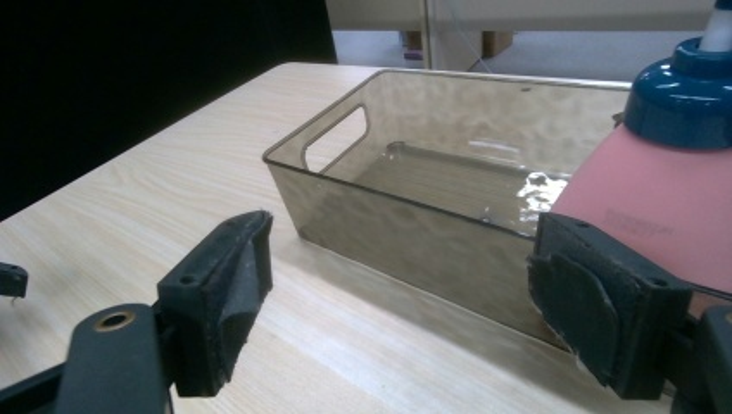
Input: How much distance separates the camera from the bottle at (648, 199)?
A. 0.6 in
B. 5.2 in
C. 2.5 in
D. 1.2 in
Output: B. 5.2 in
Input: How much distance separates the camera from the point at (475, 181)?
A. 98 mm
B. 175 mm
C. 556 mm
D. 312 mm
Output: D. 312 mm
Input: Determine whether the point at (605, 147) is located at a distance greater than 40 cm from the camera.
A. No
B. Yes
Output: A. No
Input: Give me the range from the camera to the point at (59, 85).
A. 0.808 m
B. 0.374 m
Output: A. 0.808 m
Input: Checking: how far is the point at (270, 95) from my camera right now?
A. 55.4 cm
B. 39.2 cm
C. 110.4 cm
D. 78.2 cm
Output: A. 55.4 cm
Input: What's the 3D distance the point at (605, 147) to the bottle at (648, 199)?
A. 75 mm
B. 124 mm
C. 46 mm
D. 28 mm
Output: D. 28 mm
